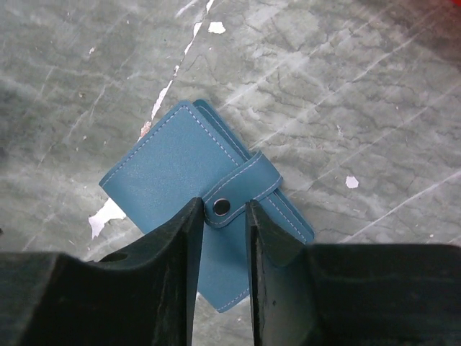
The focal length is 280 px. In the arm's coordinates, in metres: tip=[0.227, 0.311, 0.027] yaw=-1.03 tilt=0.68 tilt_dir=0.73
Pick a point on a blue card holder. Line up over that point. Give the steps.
Blue card holder: pixel (169, 166)
Going straight down, the gripper lands at: (230, 202)
Error right in the image: about -0.033 m
Error up in the image: about 0.019 m
Image right, in the arm's axes = (cos(yaw), sin(yaw)) = (cos(-1.03), sin(-1.03)) = (0.515, -0.857)
Image up, in the arm's axes = (-sin(yaw), cos(yaw)) = (0.857, 0.515)
Move = error right * image right + error up * image up = -0.033 * (0.515, -0.857) + 0.019 * (0.857, 0.515) = (-0.001, 0.038) m
New position = tip + move = (0.227, 0.311) + (-0.001, 0.038) = (0.226, 0.349) m
Length of the move = sqrt((-0.001)^2 + 0.038^2) = 0.038 m
Lined up before the move (within 0.02 m)? 0.038 >= 0.02, so no
